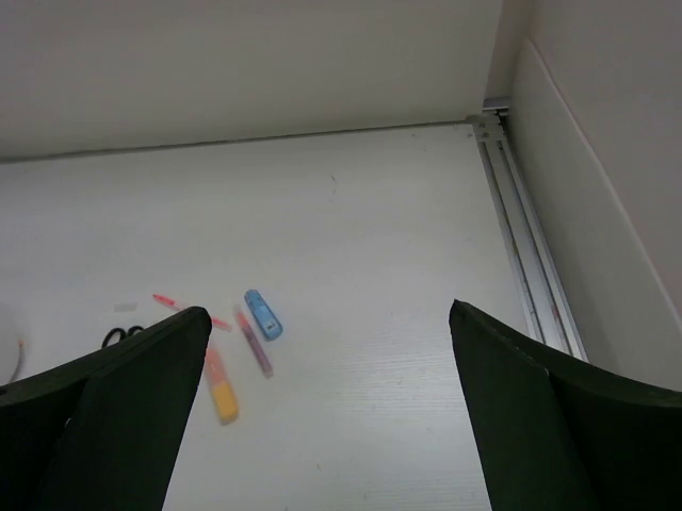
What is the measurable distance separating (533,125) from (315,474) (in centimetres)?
60.9

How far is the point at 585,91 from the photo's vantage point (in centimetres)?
51.2

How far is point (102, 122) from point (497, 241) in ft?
2.516

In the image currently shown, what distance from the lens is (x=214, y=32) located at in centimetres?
67.3

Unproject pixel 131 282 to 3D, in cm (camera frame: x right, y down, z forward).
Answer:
(-33.3, 3.8, 65.8)

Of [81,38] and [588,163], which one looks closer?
[588,163]

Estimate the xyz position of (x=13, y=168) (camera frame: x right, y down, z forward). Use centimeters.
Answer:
(-67.4, -18.3, 84.9)

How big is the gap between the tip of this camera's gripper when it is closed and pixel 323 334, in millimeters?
437

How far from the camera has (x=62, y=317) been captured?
0.633m

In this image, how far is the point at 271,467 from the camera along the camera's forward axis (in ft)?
1.599

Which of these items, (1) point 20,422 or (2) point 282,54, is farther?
(2) point 282,54

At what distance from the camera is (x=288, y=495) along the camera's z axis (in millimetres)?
469

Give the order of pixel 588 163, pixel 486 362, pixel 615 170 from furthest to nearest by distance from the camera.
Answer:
pixel 588 163 → pixel 615 170 → pixel 486 362

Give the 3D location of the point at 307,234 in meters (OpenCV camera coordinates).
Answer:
(-0.057, -0.038, 0.679)

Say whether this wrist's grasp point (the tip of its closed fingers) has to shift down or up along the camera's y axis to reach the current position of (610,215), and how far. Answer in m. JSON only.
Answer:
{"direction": "up", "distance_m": 0.069}

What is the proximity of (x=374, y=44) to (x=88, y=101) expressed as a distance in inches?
21.17

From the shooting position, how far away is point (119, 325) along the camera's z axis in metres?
0.616

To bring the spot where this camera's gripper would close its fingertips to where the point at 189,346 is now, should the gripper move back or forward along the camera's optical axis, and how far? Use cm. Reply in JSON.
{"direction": "back", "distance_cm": 1.8}

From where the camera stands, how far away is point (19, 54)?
0.705m

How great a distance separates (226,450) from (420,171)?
20.65 inches

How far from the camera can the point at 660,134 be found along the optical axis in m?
0.390

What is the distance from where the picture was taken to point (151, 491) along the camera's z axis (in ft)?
0.344

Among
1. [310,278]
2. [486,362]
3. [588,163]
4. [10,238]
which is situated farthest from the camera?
[10,238]

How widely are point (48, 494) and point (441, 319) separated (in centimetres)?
53.8

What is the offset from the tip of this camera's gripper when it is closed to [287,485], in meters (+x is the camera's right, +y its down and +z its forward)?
(-0.058, 0.240, 0.326)

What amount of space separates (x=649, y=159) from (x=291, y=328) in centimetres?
45.7

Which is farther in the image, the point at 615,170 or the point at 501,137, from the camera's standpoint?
the point at 501,137
